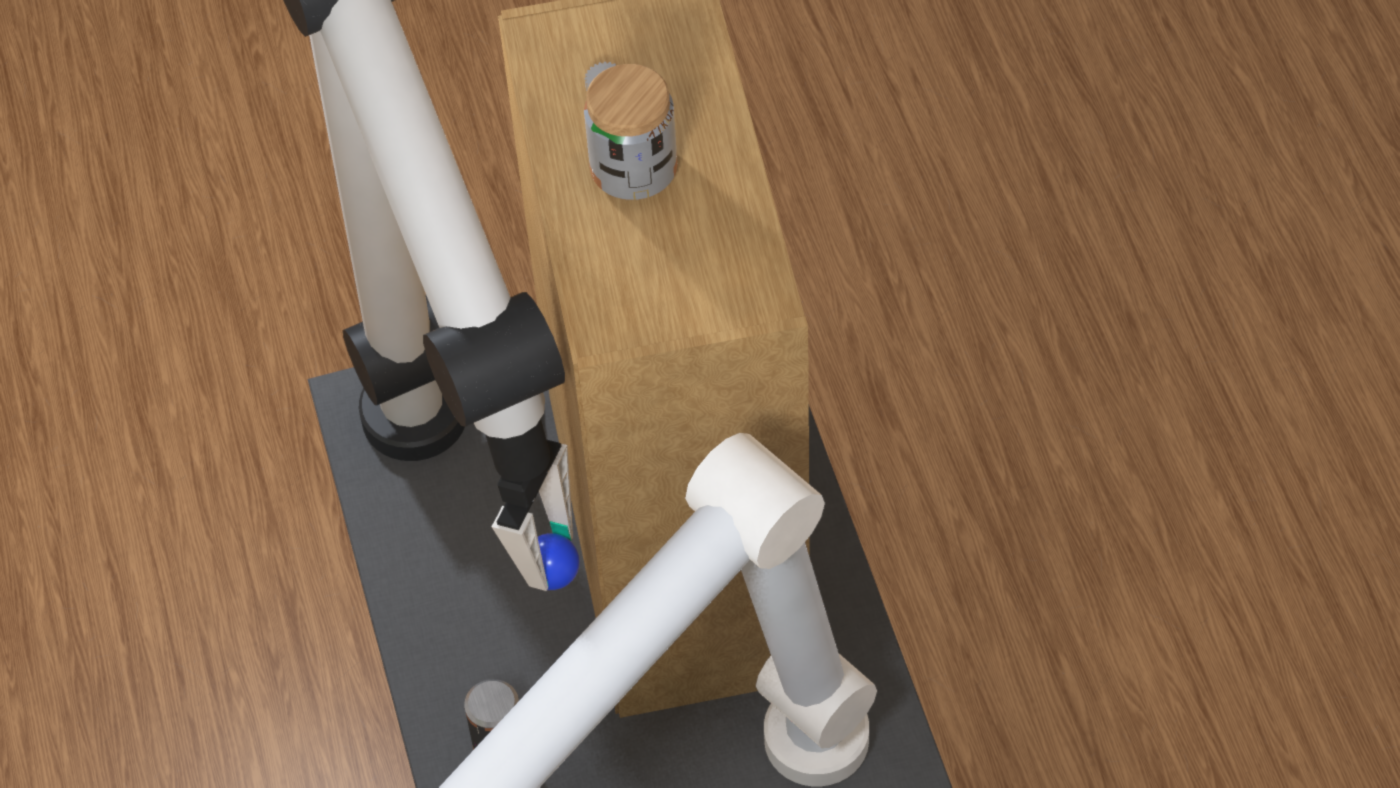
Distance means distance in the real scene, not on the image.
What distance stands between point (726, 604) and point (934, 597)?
125.7 cm

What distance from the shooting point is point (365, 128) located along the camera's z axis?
2.62 metres

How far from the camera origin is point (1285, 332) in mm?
4387

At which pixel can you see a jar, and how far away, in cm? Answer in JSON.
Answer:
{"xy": [630, 132], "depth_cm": 258.2}

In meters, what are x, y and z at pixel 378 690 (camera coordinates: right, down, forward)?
(-0.434, 0.400, 4.114)

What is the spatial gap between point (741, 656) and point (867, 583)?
0.650 feet

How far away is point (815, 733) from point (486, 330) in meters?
0.59

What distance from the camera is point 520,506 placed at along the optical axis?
275.7cm

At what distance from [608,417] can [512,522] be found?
0.17 m

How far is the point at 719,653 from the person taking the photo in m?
3.02

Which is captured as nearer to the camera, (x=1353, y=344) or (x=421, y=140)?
(x=421, y=140)

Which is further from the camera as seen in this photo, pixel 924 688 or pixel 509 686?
pixel 924 688

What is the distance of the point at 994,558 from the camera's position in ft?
13.77

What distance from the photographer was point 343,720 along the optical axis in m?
4.09

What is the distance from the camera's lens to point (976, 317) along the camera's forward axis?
4.42m

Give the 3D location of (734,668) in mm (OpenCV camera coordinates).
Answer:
(35, 275, 3054)

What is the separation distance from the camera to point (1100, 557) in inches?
164.99

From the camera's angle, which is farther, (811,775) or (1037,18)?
(1037,18)
